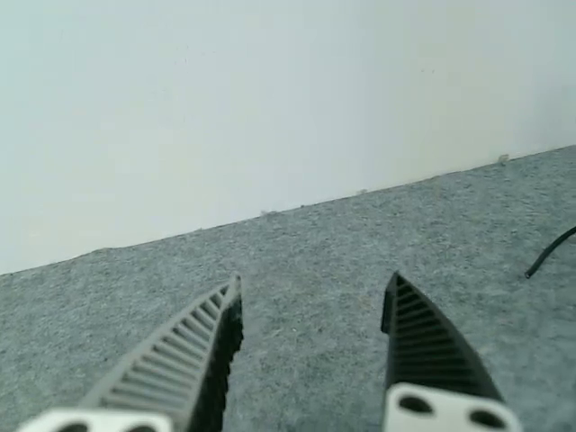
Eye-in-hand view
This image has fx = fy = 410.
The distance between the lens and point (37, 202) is thirty-nine centimetres.
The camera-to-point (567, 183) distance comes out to forty-two centimetres.
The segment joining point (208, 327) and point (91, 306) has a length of thirty centimetres.
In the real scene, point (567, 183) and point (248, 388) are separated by thirty-eight centimetres, point to point.
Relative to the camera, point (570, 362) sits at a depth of twenty-five centimetres.
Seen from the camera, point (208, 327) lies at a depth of ten centimetres.
